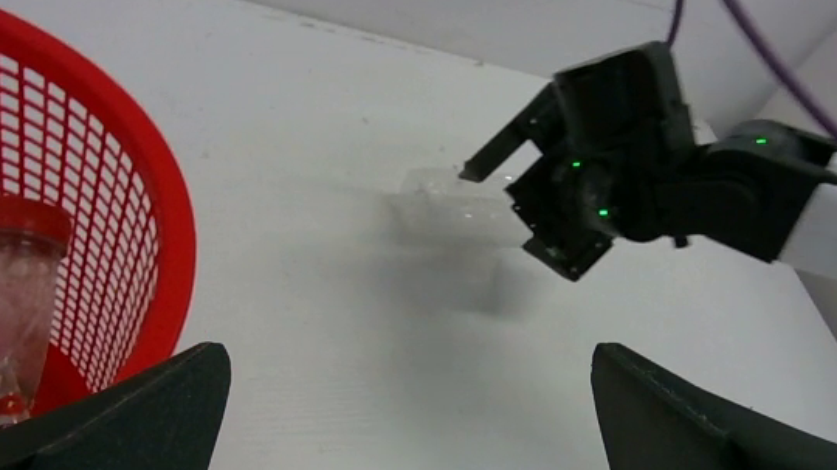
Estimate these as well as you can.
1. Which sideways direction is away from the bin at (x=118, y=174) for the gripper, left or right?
Right.
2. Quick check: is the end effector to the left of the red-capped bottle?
No.
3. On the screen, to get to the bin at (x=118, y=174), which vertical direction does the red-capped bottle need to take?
Up.
